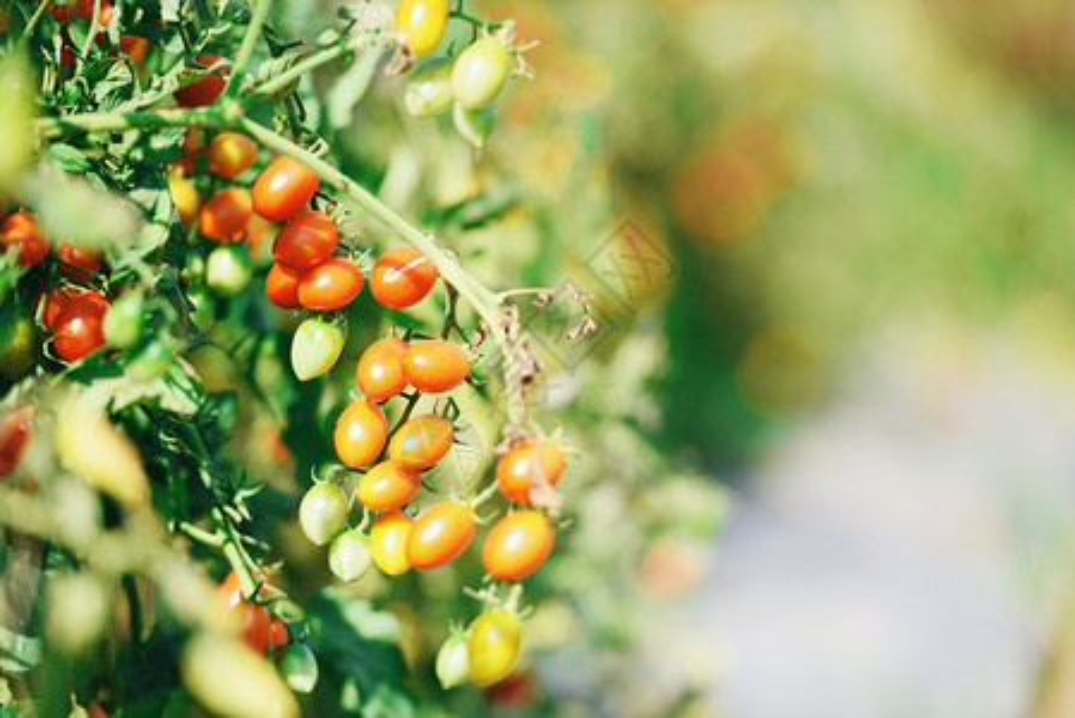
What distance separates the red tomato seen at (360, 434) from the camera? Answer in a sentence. The camera is separated from the red tomato seen at (360, 434) by 69.4 centimetres.
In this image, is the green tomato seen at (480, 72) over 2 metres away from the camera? no
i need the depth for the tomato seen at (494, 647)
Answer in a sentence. The tomato seen at (494, 647) is at a depth of 71.1 centimetres.
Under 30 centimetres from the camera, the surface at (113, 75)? no
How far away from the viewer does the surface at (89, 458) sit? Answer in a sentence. In this image, the depth of the surface at (89, 458) is roughly 60.9 centimetres.
